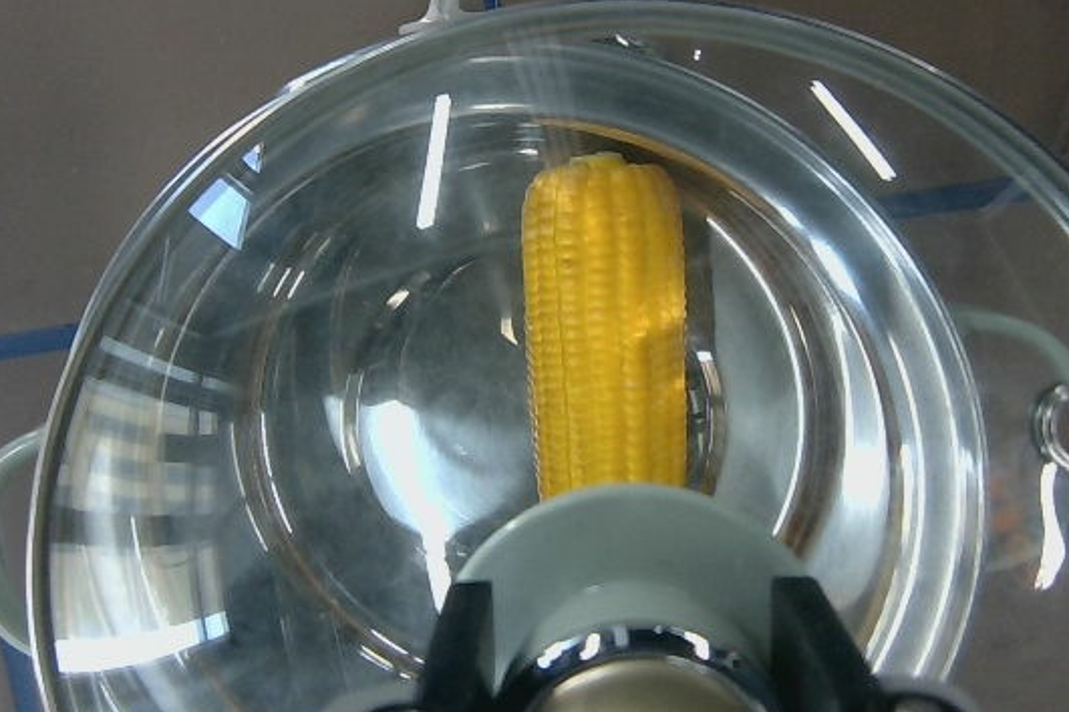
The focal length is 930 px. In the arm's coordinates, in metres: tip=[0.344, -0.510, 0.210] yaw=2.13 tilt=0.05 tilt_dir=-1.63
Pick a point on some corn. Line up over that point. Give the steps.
Corn: pixel (602, 216)
Spot straight below the gripper: (631, 628)
Gap right in the image ~ -0.003 m
Gap up in the image ~ 0.072 m
Image right, in the arm's axes = (cos(yaw), sin(yaw)) = (cos(2.13), sin(2.13)) = (-0.531, 0.848)
Image up, in the arm's axes = (-sin(yaw), cos(yaw)) = (-0.848, -0.531)
Move = gap right * image right + gap up * image up = -0.003 * (-0.531, 0.848) + 0.072 * (-0.848, -0.531) = (-0.059, -0.041) m
New position = tip + move = (0.344, -0.510) + (-0.059, -0.041) = (0.285, -0.551) m
Length of the move = sqrt((-0.059)**2 + (-0.041)**2) = 0.072 m
Lined up already (within 0.02 m)? 0.072 >= 0.02, so no
